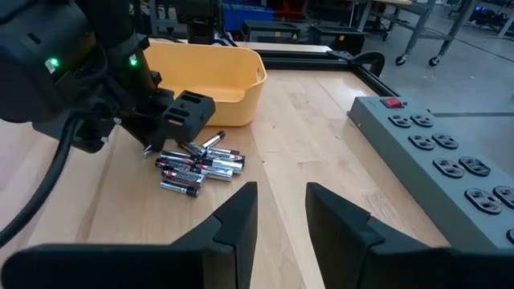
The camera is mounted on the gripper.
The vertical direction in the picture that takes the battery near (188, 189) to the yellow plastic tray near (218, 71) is up.
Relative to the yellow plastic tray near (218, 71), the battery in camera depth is closer.
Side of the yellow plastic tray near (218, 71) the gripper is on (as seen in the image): right
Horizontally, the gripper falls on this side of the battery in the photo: right
